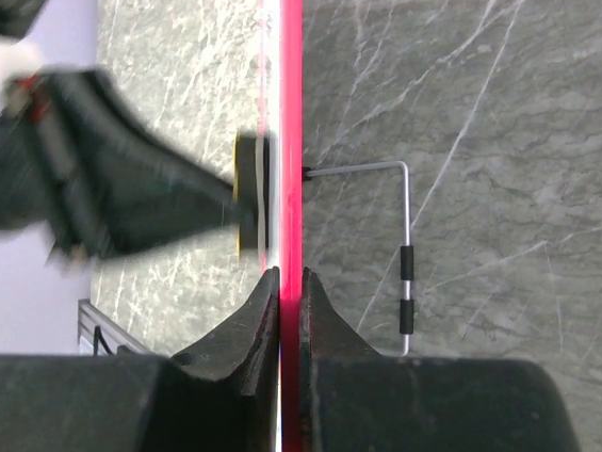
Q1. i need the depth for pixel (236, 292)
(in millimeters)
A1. 481 mm

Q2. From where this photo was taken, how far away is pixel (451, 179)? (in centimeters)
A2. 29.7 cm

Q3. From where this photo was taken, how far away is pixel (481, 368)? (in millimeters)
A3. 33 mm

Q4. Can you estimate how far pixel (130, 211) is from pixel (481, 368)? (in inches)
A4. 8.6 in

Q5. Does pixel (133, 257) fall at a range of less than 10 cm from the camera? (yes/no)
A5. no

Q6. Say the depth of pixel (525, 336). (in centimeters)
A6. 26.4 cm

